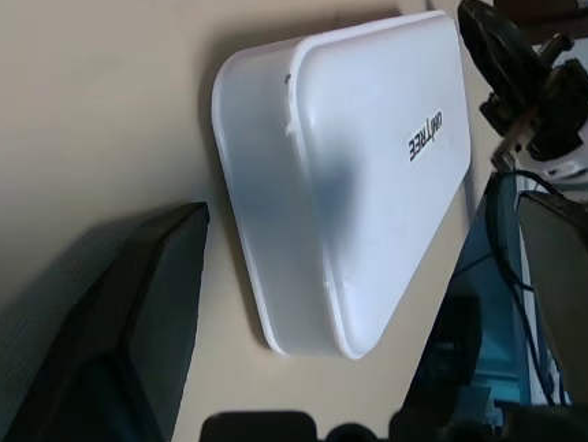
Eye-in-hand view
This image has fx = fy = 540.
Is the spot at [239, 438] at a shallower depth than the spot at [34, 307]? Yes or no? yes
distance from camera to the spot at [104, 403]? 8.3 centimeters
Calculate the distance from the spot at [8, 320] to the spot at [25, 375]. 1.1 centimeters
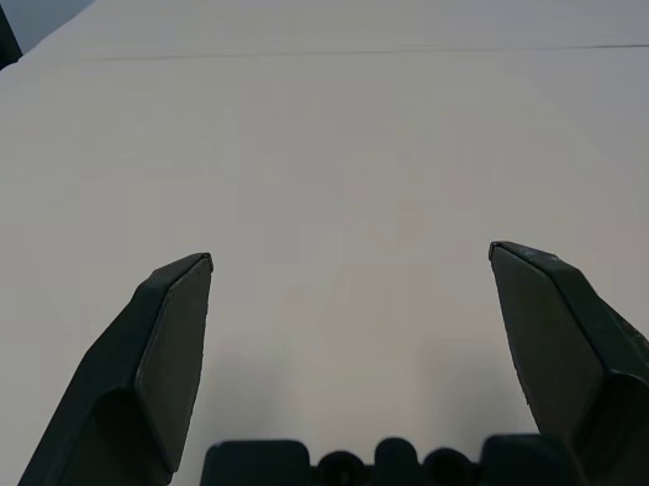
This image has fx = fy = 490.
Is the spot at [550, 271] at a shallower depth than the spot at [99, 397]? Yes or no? no
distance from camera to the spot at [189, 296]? 10.9 centimeters
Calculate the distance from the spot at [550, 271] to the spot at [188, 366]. 7.8 centimeters
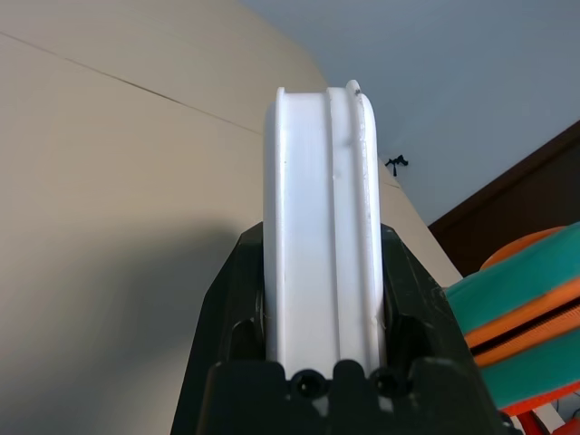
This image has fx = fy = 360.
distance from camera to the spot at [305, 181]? 9.0 centimeters
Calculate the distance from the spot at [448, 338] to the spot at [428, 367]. 1.0 centimeters
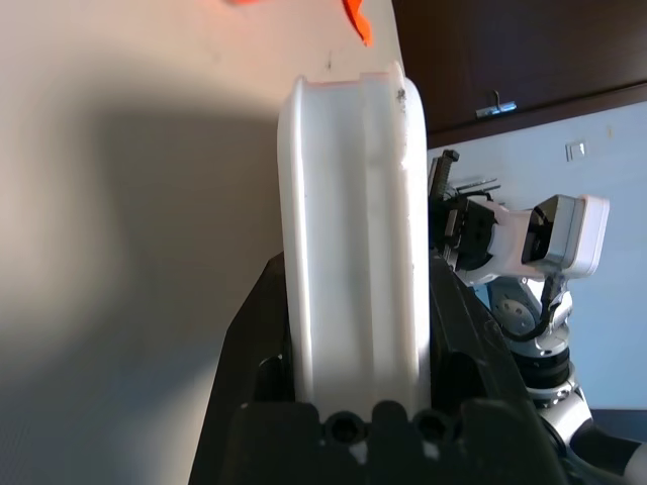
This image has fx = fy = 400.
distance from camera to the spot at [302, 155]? 8.1 centimeters
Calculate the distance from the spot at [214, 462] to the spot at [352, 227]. 4.7 centimeters
